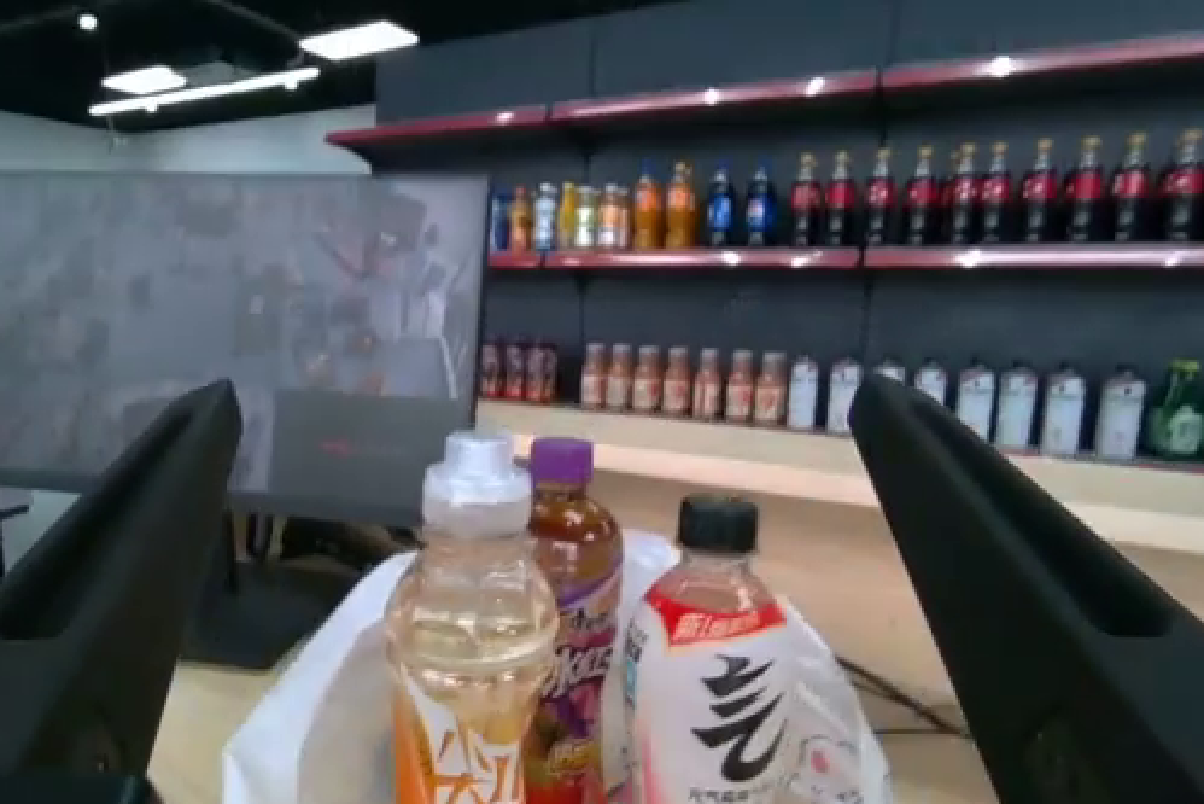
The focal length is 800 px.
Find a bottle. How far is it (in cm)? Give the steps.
Location: (474, 602)
Endpoints: (384, 631), (556, 631)
Span in the image = 556 - 384 = 172 px
Physical span ≈ 6.5 cm
Distance from the camera = focal length × physical span / span in the image = 800 × 6.5 / 172 = 30.2 cm
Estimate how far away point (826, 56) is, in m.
1.860
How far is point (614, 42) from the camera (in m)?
2.106
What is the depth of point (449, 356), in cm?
64.8
